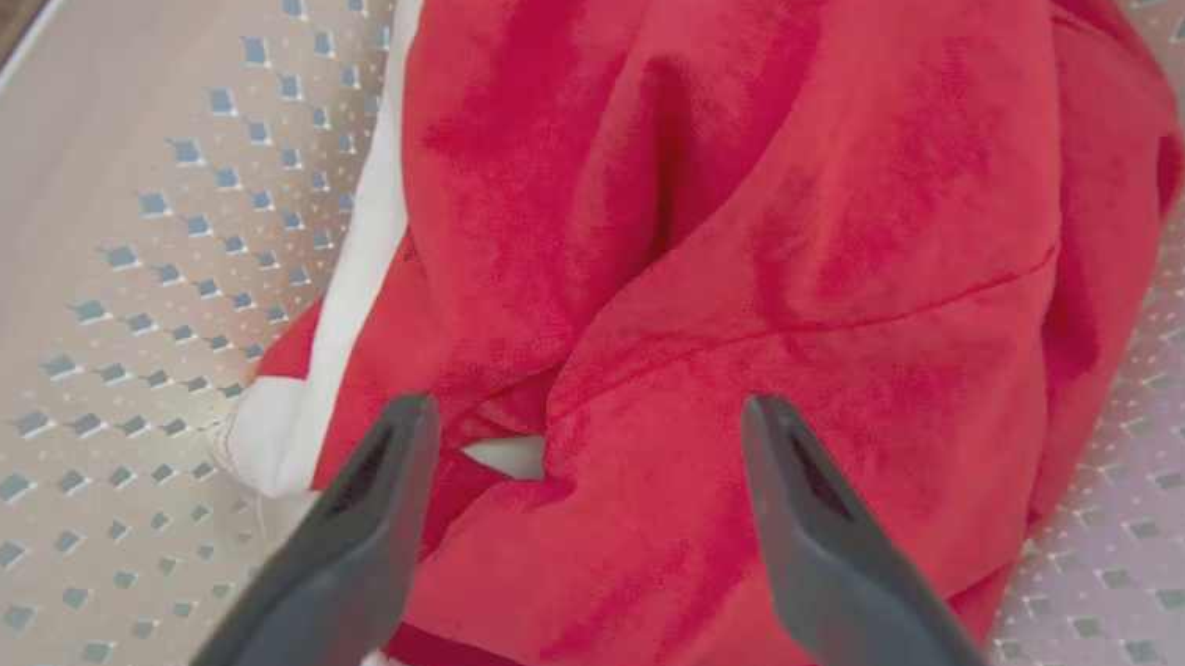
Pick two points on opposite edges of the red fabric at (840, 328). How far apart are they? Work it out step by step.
Physical size: about 15.8 cm
Edges: (406, 184), (1095, 414)
Size in the image = sqrt((1095 - 406)^2 + (414 - 184)^2) = 726 px
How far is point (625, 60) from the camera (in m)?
0.15
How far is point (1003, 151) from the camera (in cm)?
13.5
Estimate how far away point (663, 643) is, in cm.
18.2
